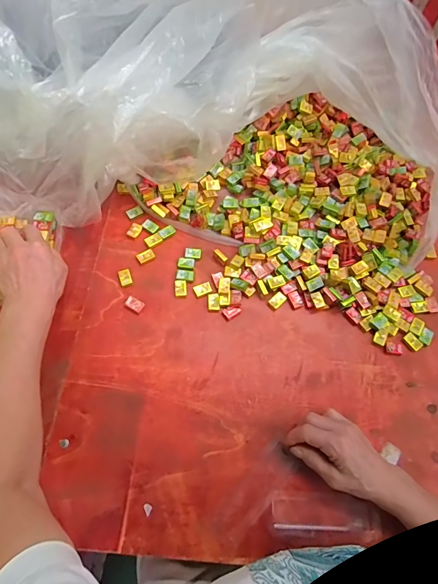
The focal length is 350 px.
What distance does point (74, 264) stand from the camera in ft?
1.770

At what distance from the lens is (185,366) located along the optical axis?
48.8cm

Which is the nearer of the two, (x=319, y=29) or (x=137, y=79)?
(x=137, y=79)

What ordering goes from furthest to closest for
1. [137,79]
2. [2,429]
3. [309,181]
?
[309,181] → [137,79] → [2,429]

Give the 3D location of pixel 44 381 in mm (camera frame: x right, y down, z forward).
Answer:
(-234, 120, 465)

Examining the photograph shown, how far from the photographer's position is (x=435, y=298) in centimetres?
54.9

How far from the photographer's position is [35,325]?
1.311 ft

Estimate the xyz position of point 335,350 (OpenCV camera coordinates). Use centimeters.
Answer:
(17.3, 8.6, 51.5)

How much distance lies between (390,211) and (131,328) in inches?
17.77

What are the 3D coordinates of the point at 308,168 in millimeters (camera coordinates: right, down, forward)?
(158, -217, 612)

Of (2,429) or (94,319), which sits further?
(94,319)

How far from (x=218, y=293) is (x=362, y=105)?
1.283 ft

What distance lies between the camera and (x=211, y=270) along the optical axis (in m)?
0.543

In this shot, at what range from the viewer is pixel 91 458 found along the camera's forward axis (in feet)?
1.434

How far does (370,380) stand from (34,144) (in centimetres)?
55.3

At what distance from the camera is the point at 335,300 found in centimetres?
52.2

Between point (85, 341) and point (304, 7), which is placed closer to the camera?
point (85, 341)

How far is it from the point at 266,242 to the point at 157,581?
516mm

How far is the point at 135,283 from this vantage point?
1.742 feet

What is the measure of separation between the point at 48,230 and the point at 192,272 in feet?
0.731

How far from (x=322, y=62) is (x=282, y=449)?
57.1 centimetres

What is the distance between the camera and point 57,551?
0.847 ft

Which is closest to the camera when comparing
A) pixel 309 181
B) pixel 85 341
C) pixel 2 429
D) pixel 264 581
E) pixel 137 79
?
pixel 264 581
